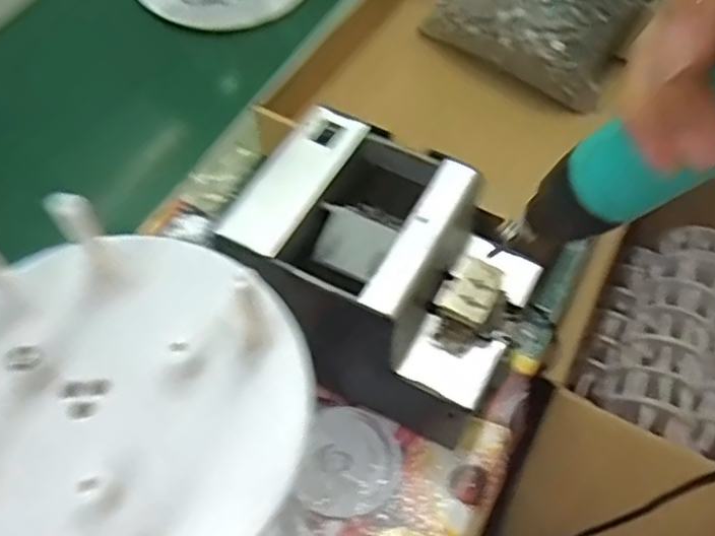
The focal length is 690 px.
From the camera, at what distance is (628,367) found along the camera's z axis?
0.793m

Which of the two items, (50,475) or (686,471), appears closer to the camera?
(50,475)

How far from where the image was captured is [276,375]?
194 mm

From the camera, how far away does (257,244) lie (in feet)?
1.337

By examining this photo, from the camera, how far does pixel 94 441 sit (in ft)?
0.608

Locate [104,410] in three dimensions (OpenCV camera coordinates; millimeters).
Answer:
(-68, 39, 191)

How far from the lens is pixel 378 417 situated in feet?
1.629

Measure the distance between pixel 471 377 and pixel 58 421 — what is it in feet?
0.943

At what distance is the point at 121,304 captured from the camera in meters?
0.203

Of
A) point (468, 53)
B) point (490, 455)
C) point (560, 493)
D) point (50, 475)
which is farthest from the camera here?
point (468, 53)

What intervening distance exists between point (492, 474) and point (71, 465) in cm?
35.4

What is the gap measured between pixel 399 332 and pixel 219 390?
0.254 meters

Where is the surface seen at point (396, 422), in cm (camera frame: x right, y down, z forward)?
(2.8, 11.0, 49.4)

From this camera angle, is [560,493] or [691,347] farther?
[691,347]

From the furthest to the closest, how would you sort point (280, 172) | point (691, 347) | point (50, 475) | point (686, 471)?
point (691, 347) > point (686, 471) > point (280, 172) > point (50, 475)

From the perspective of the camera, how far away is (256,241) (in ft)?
1.342

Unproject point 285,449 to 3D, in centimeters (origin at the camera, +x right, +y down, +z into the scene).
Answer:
(-1.9, 4.9, 18.8)

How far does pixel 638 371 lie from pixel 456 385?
1.454ft

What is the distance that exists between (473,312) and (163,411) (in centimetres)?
27.3

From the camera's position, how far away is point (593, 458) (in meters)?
0.571

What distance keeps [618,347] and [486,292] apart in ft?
1.651

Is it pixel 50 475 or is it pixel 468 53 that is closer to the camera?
pixel 50 475

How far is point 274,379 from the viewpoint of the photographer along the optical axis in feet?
0.634
